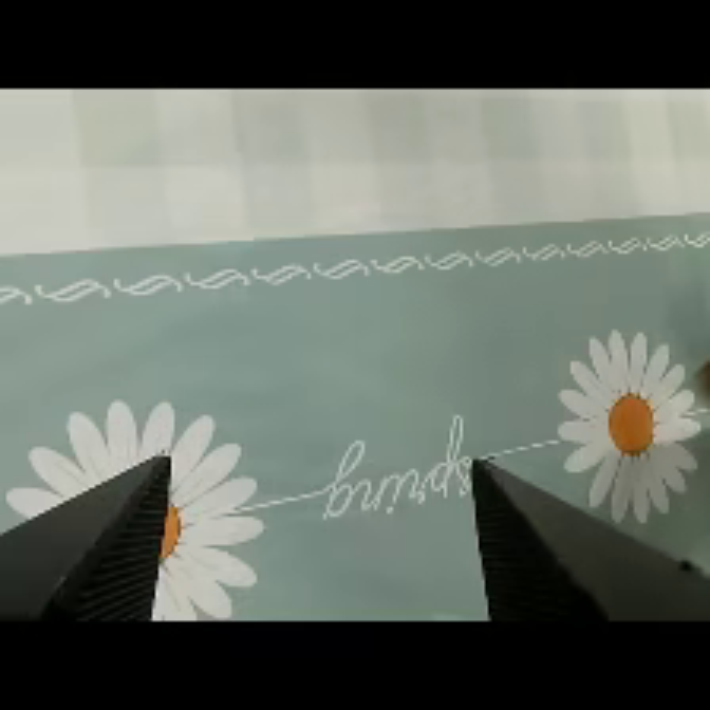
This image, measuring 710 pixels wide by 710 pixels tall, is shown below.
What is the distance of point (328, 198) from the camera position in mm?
415

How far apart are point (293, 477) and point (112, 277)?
134 mm

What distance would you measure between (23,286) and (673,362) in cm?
40.7

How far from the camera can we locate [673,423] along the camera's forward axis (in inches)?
20.00

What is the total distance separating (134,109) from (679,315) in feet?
1.233

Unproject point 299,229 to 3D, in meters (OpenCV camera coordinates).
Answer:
(-0.017, -0.073, 0.406)

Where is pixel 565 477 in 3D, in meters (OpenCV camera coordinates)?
(0.144, 0.067, 0.467)

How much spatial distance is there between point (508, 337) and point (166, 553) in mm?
234

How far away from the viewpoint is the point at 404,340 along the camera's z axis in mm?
428

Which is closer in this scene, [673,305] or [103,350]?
[103,350]

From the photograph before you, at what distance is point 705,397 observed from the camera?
0.522 meters

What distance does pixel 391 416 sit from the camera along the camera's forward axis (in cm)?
42.0

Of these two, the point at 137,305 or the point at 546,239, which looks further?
the point at 546,239

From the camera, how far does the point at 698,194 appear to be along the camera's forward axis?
1.760 feet

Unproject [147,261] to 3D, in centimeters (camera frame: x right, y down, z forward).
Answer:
(-8.9, -5.2, 37.1)

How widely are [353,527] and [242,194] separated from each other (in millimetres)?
184

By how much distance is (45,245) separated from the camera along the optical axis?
35.2 centimetres

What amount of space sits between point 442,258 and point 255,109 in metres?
0.134

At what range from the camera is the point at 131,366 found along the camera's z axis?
0.363m

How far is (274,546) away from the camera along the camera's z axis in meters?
0.385

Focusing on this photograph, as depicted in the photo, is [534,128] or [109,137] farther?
[534,128]
